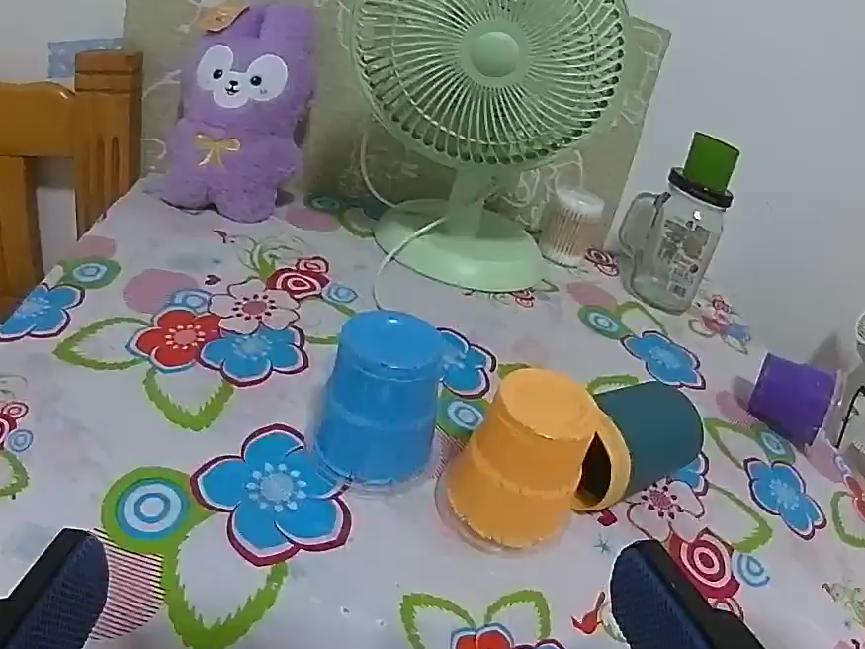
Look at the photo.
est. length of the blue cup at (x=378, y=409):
4 inches.
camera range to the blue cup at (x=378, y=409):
12 inches.
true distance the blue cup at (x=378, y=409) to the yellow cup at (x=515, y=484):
3 inches.
